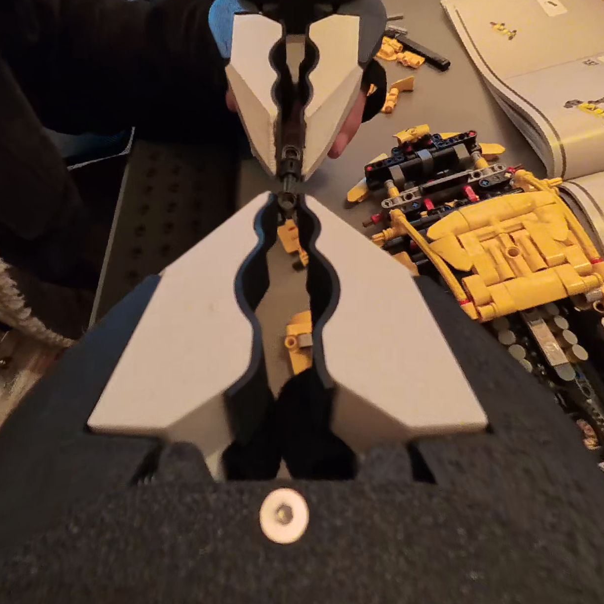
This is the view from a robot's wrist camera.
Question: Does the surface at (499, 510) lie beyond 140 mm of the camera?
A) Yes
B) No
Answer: B) No

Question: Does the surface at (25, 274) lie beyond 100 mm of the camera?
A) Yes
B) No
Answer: A) Yes

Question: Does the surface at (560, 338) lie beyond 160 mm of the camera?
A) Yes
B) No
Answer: A) Yes

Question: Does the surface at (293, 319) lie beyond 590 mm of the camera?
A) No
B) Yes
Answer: A) No

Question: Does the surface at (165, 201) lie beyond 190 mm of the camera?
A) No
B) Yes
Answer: B) Yes

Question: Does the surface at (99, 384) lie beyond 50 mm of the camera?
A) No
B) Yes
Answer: B) Yes

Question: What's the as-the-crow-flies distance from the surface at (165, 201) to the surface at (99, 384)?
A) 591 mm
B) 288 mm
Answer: B) 288 mm

